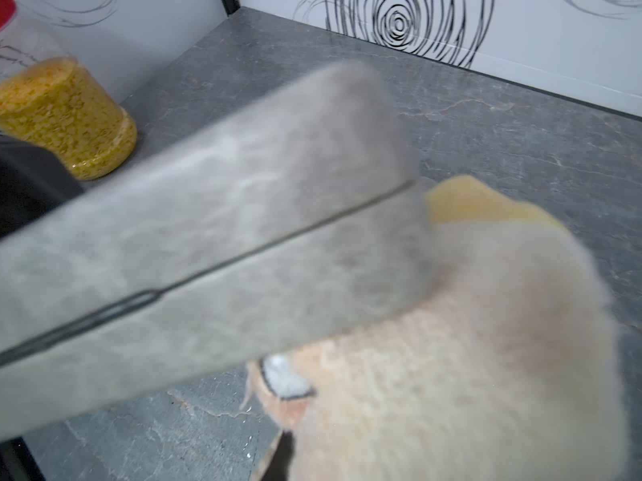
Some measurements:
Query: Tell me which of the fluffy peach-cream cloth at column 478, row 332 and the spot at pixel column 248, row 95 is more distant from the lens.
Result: the spot at pixel column 248, row 95
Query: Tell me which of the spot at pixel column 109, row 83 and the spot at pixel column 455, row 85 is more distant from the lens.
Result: the spot at pixel column 109, row 83
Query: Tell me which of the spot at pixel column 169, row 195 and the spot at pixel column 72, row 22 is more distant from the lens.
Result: the spot at pixel column 72, row 22
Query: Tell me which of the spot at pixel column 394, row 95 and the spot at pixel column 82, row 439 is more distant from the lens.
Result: the spot at pixel column 394, row 95
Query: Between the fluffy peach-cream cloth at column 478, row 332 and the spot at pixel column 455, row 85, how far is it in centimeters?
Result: 48.3 cm
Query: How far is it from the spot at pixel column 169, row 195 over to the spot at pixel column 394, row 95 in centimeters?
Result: 46.6 cm
